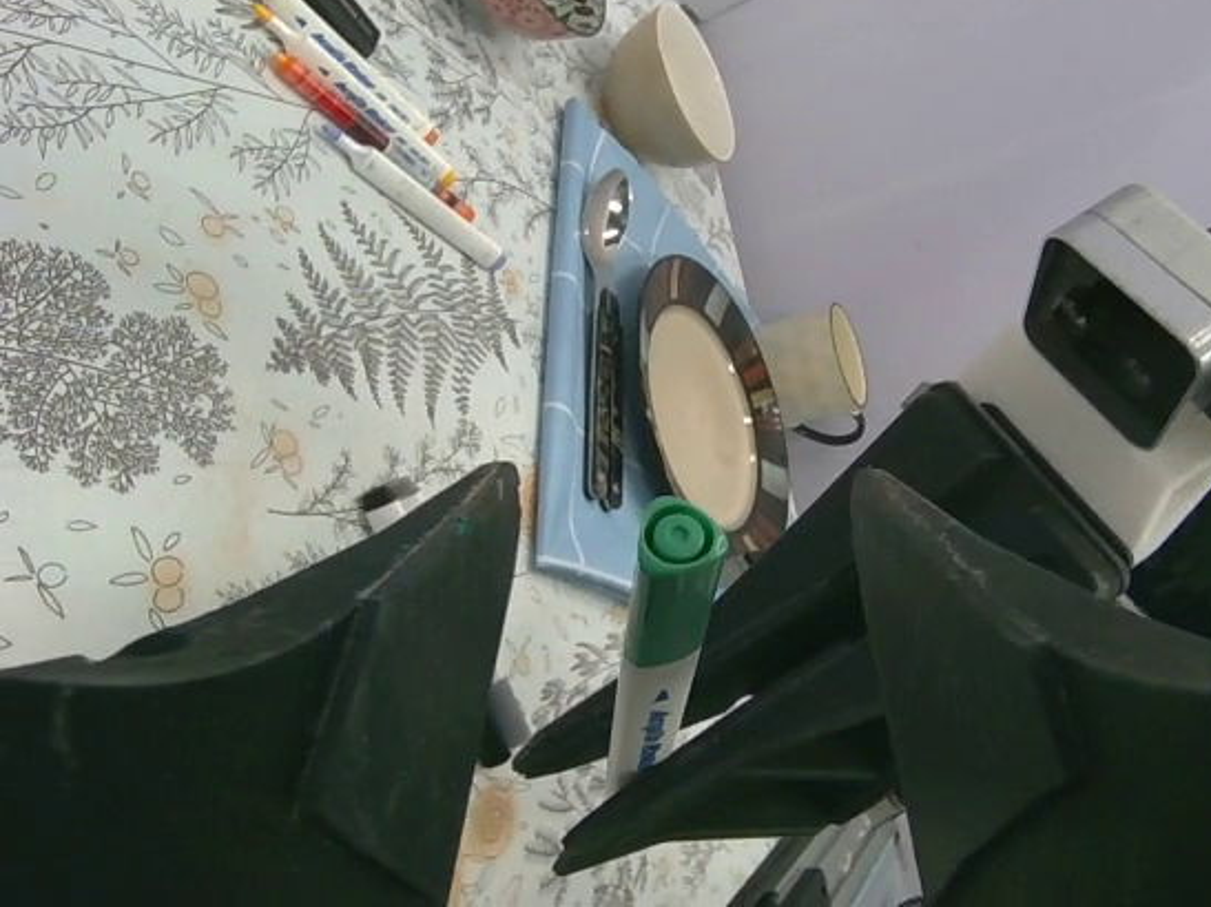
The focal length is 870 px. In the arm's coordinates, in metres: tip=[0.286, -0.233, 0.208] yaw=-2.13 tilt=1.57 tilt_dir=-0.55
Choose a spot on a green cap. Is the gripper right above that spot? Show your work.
Green cap: pixel (680, 540)
Going straight down, the gripper lands at: (21, 673)
Gap right in the picture ≈ -0.023 m (measured parallel to the ground, though from here the point appears right of the landing spot)
Gap up in the picture ≈ -0.025 m (measured parallel to the ground, though from here the point appears above the landing spot)
Picture right, in the arm's axes = (cos(yaw), sin(yaw)) = (cos(-2.13), sin(-2.13)) = (-0.531, -0.848)
Picture up, in the arm's axes = (-sin(yaw), cos(yaw)) = (0.848, -0.531)
Move = gap right * picture right + gap up * picture up = -0.023 * (-0.531, -0.848) + (-0.025) * (0.848, -0.531) = (-0.009, 0.033) m
Target = tip + move = (0.286, -0.233) + (-0.009, 0.033) = (0.277, -0.200) m
Distance to move = sqrt((-0.009)^2 + 0.033^2) = 0.034 m
Lined up (within 0.02 m)? 0.034 >= 0.02, so no
